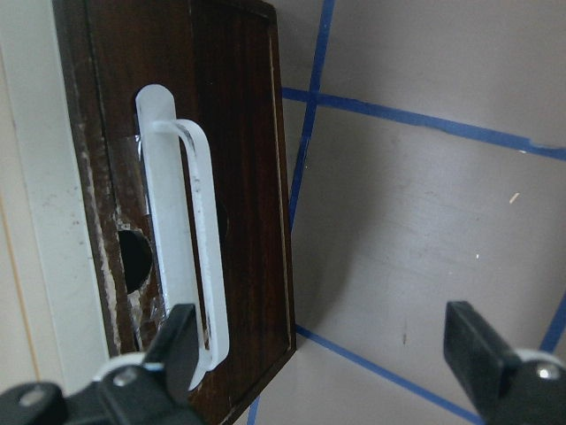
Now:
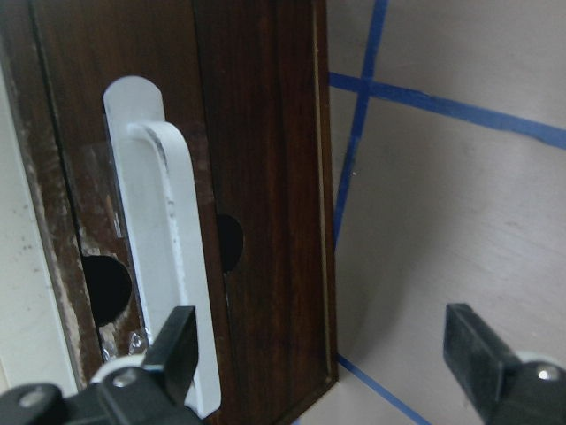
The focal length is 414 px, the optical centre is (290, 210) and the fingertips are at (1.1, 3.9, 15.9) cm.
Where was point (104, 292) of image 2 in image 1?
[131, 263]
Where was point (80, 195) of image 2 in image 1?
[118, 178]
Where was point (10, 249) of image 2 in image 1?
[63, 223]
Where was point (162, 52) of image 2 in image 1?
[172, 66]
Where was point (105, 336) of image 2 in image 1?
[133, 301]
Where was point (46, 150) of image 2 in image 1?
[96, 140]
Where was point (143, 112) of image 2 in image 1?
[163, 113]
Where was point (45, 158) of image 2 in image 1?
[96, 147]
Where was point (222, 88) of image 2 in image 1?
[210, 97]
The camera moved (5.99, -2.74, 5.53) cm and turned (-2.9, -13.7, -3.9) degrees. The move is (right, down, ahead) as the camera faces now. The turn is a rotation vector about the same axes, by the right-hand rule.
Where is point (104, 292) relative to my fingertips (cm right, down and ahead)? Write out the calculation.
In image 1: (131, 263)
Lens distortion: small
With the camera's turn undone = (131, 263) rotated by (2.9, 13.7, 3.9) degrees = (235, 232)
Parallax in x = 235 - 104 = 131 px
Pixels from centre = 235 - 290 = -55 px
Depth = (focal length · move right - pixels from centre · move ahead) / parallax = (414 · 5.99 - (-55) · 5.53) / 131 = (2479.86 - (-304.15)) / 131 = 2784.01 / 131 = 21.3 cm
Right of the camera = (x - centre x) · depth / focal length = (104 - 290) · 21.3 / 414 = -9.6 cm
Down from the camera = (y - centre y) · depth / focal length = (292 - 210) · 21.3 / 414 = 4.2 cm
From the fingertips = (right, down, depth) - fingertips = (-9.6, 4.2, 21.3) - (1.1, 3.9, 15.9) = (-10.7, 0.3, 5.4) cm
Between the fingers? no
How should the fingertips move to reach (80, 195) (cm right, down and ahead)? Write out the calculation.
In image 1: (118, 178)
Lens distortion: small
With the camera's turn undone = (118, 178) rotated by (2.9, 13.7, 3.9) degrees = (228, 152)
Parallax in x = 228 - 80 = 148 px
Pixels from centre = 228 - 290 = -62 px
Depth = (focal length · move right - pixels from centre · move ahead) / parallax = (414 · 5.99 - (-62) · 5.53) / 148 = (2479.86 - (-342.86)) / 148 = 2822.72 / 148 = 19.1 cm
Right of the camera = (x - centre x) · depth / focal length = (80 - 290) · 19.1 / 414 = -9.7 cm
Down from the camera = (y - centre y) · depth / focal length = (195 - 210) · 19.1 / 414 = -0.7 cm
From the fingertips = (right, down, depth) - fingertips = (-9.7, -0.7, 19.1) - (1.1, 3.9, 15.9) = (-10.8, -4.6, 3.2) cm
Between the fingers? no
